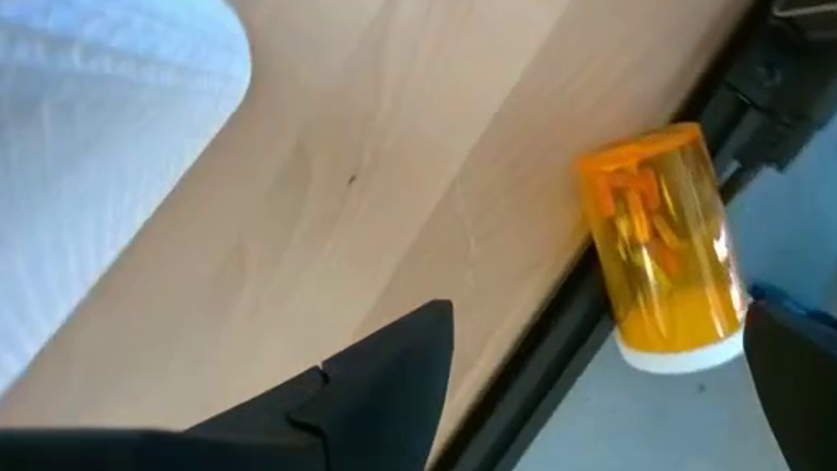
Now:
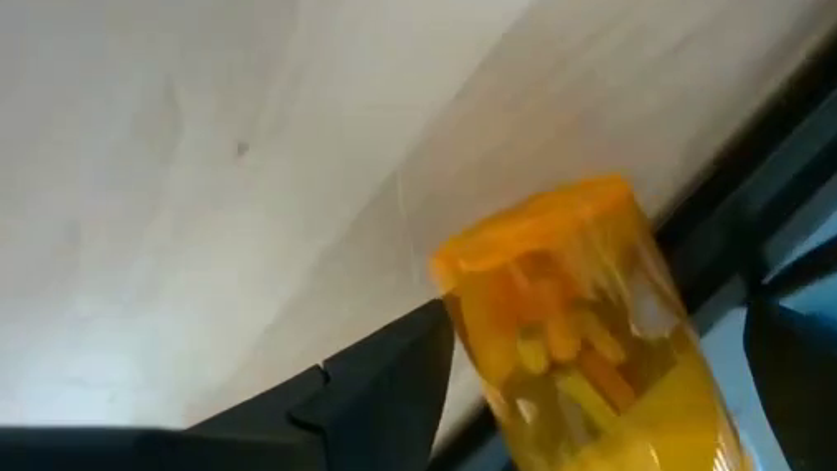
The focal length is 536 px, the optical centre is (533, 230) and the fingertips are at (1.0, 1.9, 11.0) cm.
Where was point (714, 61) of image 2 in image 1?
[642, 86]
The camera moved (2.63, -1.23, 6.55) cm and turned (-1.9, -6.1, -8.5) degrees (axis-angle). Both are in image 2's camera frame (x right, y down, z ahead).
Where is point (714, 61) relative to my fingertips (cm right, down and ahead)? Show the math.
Same point in image 1: (642, 86)
Lens distortion: small
Corrected for the turn = (642, 86) rotated by (1.9, 6.1, 8.5) degrees = (727, 85)
Disparity in y = 85 - 61 = 24 px
Pixels from centre = 85 - 230 = -145 px
Depth = (focal length * move down - pixels from centre * move ahead) / disparity = (536 * (-1.23) - (-145) * 6.55) / 24 = (-659.28 - (-949.75)) / 24 = 290.47 / 24 = 12.1 cm
Right of the camera = (x - centre x) * depth / focal length = (714 - 533) * 12.1 / 536 = 4.1 cm
Down from the camera = (y - centre y) * depth / focal length = (61 - 230) * 12.1 / 536 = -3.8 cm
From the fingertips = (right, down, depth) - fingertips = (4.1, -3.8, 12.1) - (1.0, 1.9, 11.0) = (3.1, -5.7, 1.1) cm
Would closing now pinch that exact spot? no
